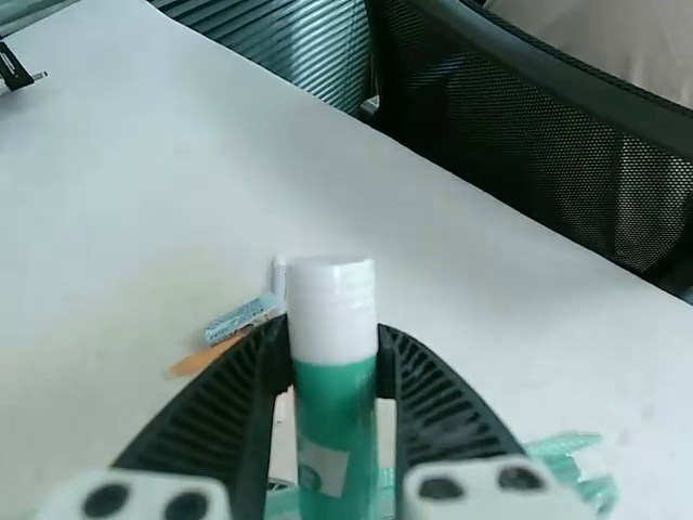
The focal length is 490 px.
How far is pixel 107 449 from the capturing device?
12.68 inches

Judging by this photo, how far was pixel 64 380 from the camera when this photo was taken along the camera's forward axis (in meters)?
0.345

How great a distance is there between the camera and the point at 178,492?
0.076 meters

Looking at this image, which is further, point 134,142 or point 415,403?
point 134,142

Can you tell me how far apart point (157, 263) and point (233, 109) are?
7.72 inches

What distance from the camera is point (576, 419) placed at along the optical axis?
36.3cm

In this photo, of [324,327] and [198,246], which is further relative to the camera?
[198,246]

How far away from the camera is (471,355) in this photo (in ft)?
1.258

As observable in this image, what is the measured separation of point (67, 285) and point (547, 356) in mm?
382

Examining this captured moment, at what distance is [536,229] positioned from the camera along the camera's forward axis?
45.9cm

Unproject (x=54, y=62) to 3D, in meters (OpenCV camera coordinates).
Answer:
(-0.328, -0.215, 0.528)

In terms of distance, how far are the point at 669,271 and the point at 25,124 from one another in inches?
24.42

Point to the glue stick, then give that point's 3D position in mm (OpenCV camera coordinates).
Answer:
[334,416], at (-6, 40, 126)

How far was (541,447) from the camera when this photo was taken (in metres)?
0.349

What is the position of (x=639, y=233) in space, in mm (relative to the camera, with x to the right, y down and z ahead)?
(247, -24, 430)

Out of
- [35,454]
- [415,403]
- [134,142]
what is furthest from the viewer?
[134,142]

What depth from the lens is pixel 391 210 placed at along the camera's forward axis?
1.494 ft

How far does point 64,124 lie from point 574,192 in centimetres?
48.9
